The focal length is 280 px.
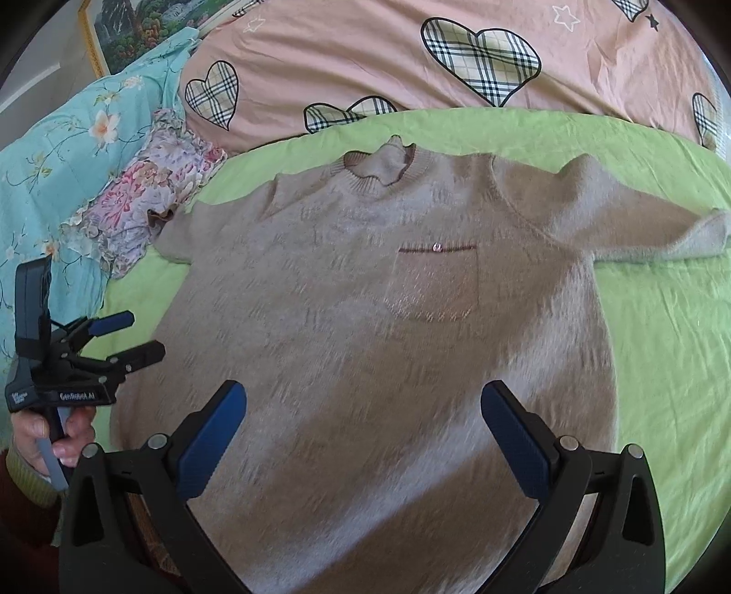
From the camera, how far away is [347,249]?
292 mm

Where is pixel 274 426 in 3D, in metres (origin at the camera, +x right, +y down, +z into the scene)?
(-0.066, 0.095, 0.189)

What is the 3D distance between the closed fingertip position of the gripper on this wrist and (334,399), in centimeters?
7.9

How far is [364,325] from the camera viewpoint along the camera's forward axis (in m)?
0.231

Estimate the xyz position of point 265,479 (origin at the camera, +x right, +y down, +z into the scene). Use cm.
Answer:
(-6.8, 12.7, 16.2)

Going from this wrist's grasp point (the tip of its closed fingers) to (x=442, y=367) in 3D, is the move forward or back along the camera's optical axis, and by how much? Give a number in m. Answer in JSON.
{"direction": "forward", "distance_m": 0.057}

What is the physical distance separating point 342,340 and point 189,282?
260 millimetres

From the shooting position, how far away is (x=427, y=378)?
18.5cm

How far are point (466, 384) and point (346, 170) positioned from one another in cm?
30.7

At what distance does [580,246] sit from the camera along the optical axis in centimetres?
18.9

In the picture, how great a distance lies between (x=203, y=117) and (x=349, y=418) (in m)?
0.768

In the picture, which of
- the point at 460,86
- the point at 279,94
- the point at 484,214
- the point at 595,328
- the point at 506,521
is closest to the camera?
the point at 506,521

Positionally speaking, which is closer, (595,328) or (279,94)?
(595,328)

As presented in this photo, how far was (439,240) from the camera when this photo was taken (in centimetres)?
26.8

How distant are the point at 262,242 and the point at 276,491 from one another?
0.288m

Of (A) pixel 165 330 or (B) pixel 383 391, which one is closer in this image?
(B) pixel 383 391

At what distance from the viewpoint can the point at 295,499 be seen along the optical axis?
0.145 metres

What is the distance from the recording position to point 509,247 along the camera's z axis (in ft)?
0.759

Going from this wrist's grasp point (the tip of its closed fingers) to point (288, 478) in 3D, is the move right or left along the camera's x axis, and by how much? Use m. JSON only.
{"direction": "left", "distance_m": 0.051}

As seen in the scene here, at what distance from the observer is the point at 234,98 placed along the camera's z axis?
47.1 centimetres

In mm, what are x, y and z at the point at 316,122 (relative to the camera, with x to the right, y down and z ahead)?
(-98, -382, 510)

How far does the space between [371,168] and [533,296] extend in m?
0.262

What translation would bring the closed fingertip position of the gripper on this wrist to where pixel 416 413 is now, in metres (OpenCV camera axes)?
(0.033, 0.034, 0.033)

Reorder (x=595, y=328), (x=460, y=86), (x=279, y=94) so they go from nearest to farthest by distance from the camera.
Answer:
(x=595, y=328) < (x=460, y=86) < (x=279, y=94)

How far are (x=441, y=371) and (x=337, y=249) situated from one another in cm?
17.3

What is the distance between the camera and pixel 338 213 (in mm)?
309

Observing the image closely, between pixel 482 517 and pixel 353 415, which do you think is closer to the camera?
pixel 482 517
